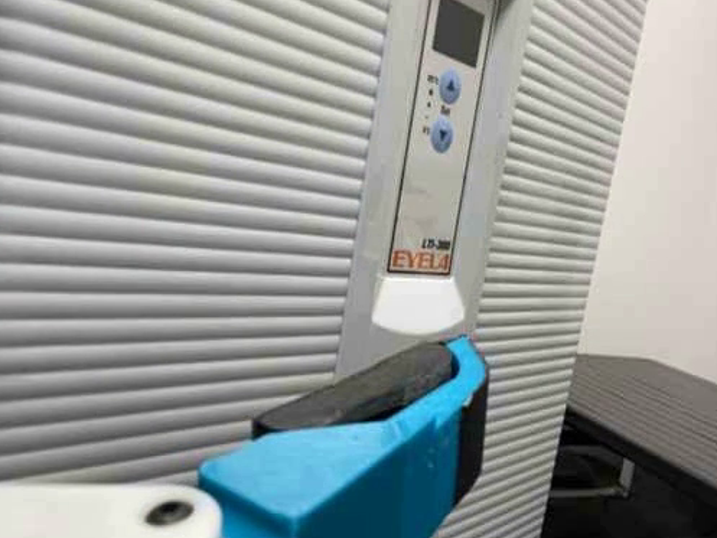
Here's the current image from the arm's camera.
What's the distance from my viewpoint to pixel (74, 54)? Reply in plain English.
The depth is 16.5 centimeters.
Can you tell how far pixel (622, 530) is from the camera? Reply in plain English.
Depth: 56.9 centimeters.
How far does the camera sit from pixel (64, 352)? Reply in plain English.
It's 17.6 centimeters away.
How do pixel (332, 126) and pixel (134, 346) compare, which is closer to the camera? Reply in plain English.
Pixel (134, 346) is closer.
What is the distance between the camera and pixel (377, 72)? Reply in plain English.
Its depth is about 23.0 centimeters.
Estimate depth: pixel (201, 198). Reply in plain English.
The camera is 19.4 centimeters from pixel (201, 198).
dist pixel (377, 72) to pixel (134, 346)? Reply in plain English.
Just about 12.3 centimeters.
